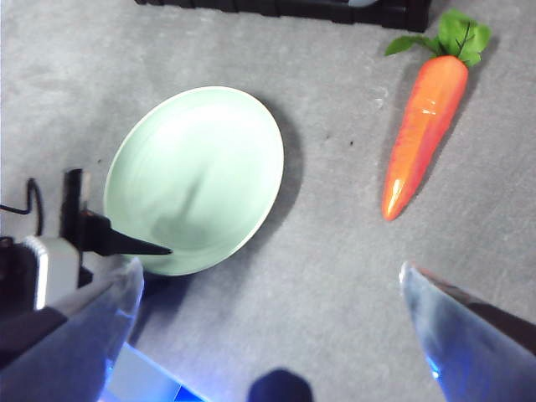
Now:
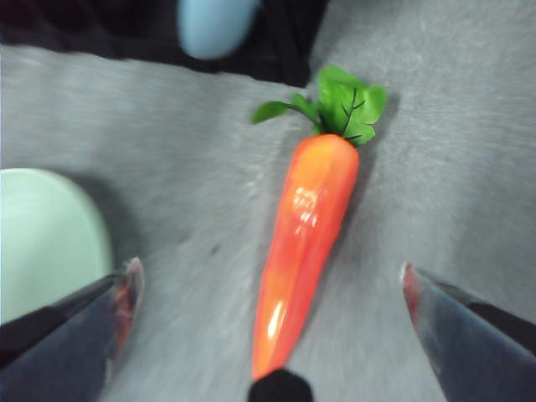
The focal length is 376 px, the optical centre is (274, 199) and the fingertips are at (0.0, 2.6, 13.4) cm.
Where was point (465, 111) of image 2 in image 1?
out of view
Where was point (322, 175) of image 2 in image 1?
[441, 83]
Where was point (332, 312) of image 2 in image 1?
[439, 181]
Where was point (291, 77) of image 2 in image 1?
[412, 25]
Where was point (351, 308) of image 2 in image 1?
[454, 178]
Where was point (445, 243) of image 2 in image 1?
[528, 137]
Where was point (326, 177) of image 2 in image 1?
[443, 85]
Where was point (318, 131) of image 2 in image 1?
[437, 55]
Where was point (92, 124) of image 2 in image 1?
[257, 62]
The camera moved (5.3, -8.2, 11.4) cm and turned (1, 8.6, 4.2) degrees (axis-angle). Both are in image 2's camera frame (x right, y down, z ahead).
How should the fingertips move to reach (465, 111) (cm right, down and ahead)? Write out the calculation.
Match in image 1: out of view, so can't triangulate
Depth by eye ≈ 23.7 cm
Right of the camera = (x - centre x) * depth / focal length = (465 - 274) * 23.7 / 376 = 12.0 cm
Down from the camera = (y - centre y) * depth / focal length = (111 - 199) * 23.7 / 376 = -5.5 cm
From the fingertips = (right, down, depth) - fingertips = (12.0, -5.5, 23.7) - (0.0, 2.6, 13.4) = (12.0, -8.1, 10.3) cm
Between the fingers? no
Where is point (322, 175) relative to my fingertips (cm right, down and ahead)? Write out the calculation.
Match in image 1: (441, 83)
Lens distortion: small
Without the rotation = (441, 83) rotated by (-1, -8.6, -4.2) degrees = (369, 87)
Disparity in y = 87 - 175 = -88 px
Pixels from centre = 87 - 199 = -112 px
Depth = (focal length * move down - pixels from centre * move ahead) / disparity = (376 * (-8.2) - (-112) * 11.4) / (-88) = (-3083.2 - (-1276.8)) / (-88) = -1806.4 / (-88) = 20.5 cm
Right of the camera = (x - centre x) * depth / focal length = (322 - 274) * 20.5 / 376 = 2.6 cm
Down from the camera = (y - centre y) * depth / focal length = (175 - 199) * 20.5 / 376 = -1.3 cm
From the fingertips = (right, down, depth) - fingertips = (2.6, -1.3, 20.5) - (0.0, 2.6, 13.4) = (2.6, -3.9, 7.1) cm
Between the fingers? no
